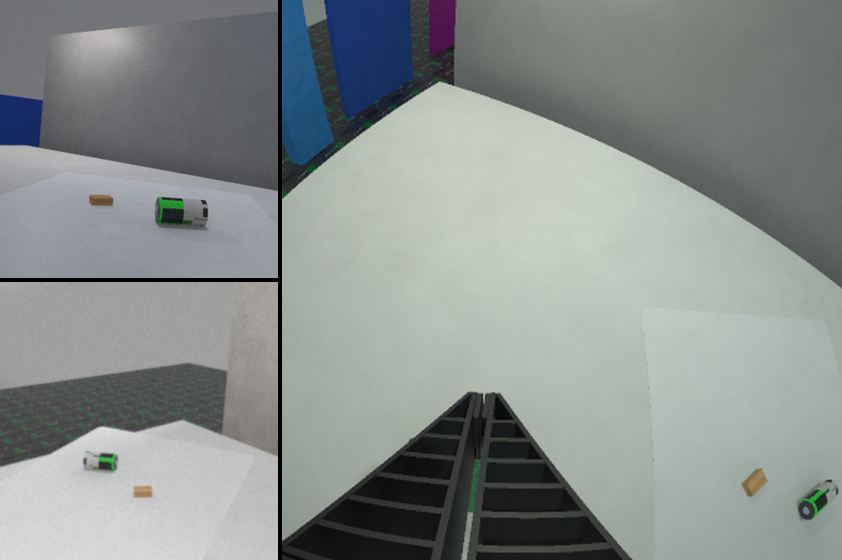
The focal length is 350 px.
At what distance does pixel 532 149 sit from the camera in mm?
567

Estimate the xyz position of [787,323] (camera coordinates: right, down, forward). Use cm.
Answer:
(36.9, 6.9, 49.7)

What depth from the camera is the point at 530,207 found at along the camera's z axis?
1.626 ft

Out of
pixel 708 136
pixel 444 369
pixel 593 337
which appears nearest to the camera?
pixel 444 369

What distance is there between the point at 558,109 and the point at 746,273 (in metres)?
0.479

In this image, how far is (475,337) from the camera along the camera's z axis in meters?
0.379

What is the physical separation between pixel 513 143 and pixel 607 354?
0.381m

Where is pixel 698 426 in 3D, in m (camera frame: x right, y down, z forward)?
(0.166, 0.173, 0.379)

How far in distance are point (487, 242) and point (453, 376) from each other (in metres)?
0.180

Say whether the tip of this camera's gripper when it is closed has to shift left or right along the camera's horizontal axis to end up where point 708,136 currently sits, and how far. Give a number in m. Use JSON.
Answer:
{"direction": "right", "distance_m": 0.300}

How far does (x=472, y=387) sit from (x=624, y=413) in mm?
168

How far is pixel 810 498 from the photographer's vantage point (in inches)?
12.93

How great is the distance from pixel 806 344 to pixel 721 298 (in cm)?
18.6

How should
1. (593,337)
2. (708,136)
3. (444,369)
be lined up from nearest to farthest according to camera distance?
(444,369) < (593,337) < (708,136)

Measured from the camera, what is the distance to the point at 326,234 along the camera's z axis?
0.400 metres

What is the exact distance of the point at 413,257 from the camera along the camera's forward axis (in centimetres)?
41.3

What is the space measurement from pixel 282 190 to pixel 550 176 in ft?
5.809

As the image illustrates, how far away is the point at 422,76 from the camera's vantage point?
87.73 inches

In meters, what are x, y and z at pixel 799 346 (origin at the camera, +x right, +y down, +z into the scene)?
(0.385, 0.105, 0.479)

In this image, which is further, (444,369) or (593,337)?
(593,337)

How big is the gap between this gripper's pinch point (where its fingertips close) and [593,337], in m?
0.309

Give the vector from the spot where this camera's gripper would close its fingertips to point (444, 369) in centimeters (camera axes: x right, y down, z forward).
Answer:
(-9.8, 5.1, 24.2)

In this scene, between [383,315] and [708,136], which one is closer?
[383,315]

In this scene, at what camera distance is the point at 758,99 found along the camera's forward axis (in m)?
0.485

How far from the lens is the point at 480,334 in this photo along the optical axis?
38.2 centimetres
